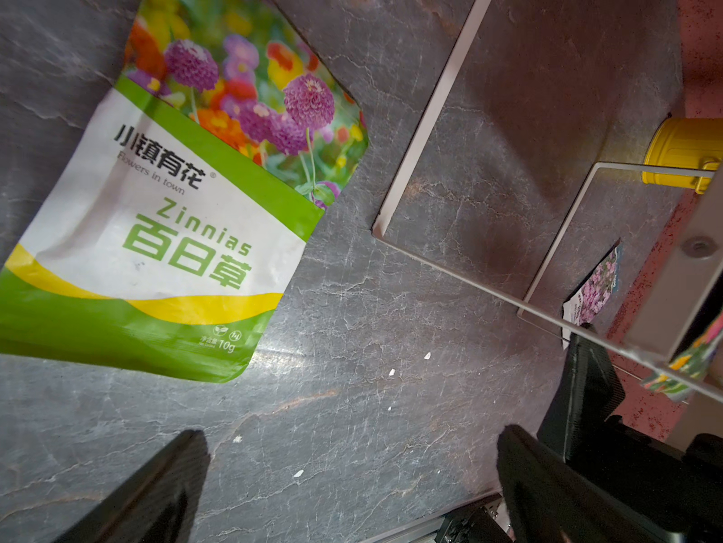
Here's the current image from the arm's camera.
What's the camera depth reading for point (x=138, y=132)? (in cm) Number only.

12.2

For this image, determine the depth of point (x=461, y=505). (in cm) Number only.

53.2

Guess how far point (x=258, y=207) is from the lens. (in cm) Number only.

15.8

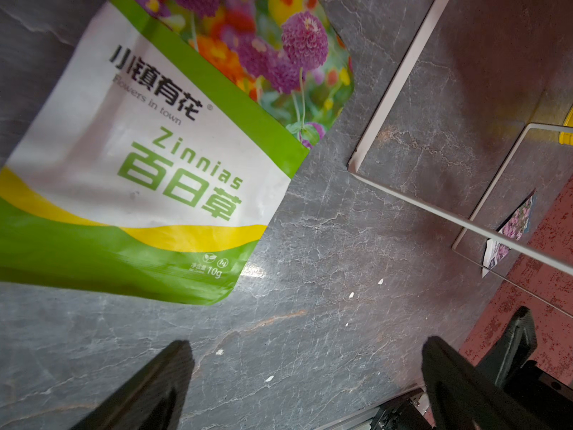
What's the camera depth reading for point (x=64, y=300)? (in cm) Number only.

13.2

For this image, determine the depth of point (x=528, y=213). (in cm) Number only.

48.6

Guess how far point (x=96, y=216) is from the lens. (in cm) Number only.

11.9

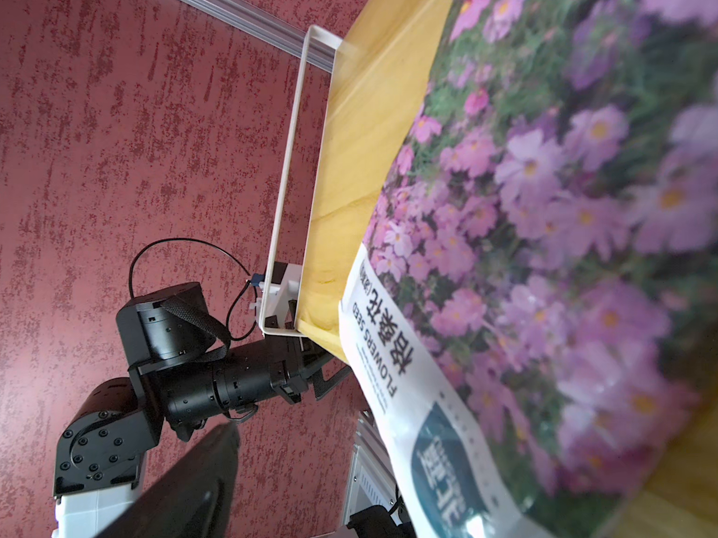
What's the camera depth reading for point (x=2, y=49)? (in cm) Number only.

46.7

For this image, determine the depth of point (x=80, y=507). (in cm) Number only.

26.6

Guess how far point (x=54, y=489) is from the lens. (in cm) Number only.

26.0

